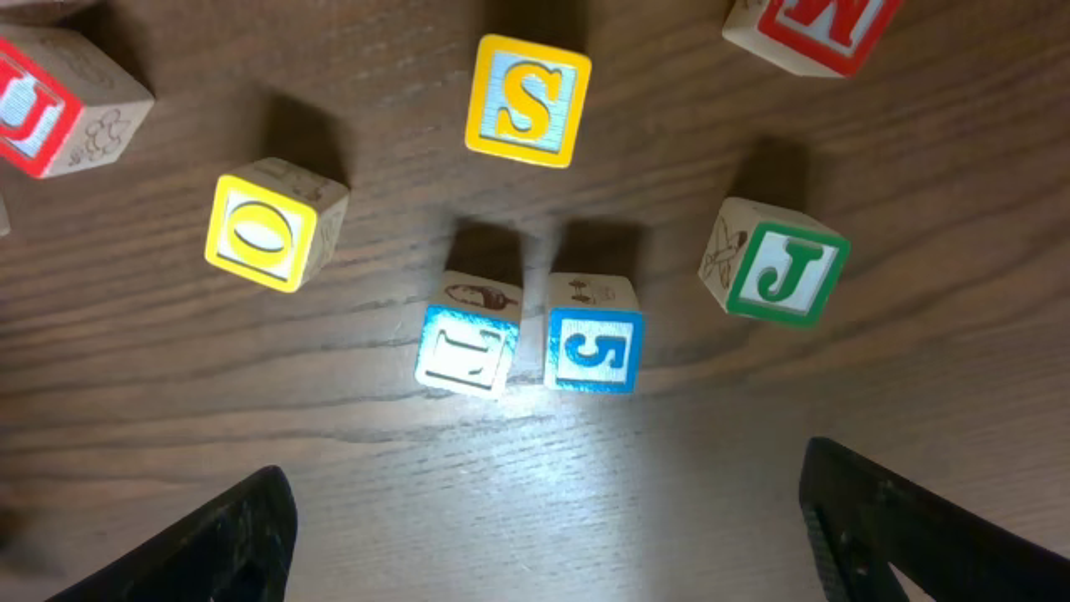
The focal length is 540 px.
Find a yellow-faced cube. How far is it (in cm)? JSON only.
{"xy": [280, 203], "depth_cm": 15.7}
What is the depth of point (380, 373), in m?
0.214
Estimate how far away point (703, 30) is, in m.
0.163
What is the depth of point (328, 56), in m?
0.168
